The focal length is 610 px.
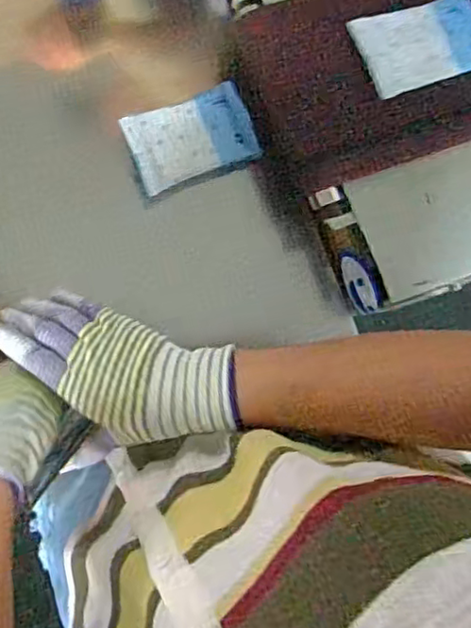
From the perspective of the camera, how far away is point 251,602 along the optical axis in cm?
28.7

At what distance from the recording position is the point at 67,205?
111.3cm

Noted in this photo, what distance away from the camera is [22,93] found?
102.9 centimetres

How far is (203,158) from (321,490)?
1.301 ft

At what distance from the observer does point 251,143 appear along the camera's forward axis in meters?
0.640

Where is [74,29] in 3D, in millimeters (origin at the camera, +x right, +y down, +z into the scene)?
(-228, -400, 764)

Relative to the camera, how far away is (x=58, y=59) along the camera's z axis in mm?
795

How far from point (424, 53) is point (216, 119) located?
0.212 metres

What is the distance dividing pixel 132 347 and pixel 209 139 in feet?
0.894

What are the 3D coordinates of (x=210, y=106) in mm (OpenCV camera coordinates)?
(-31, -225, 618)

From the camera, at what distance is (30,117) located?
1.052 meters

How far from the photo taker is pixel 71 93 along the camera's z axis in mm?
1034

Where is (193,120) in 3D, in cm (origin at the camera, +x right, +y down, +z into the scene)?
(-4.9, -20.8, 61.3)

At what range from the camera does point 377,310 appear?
641mm

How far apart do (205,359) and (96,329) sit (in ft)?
0.274

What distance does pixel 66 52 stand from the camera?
791 mm
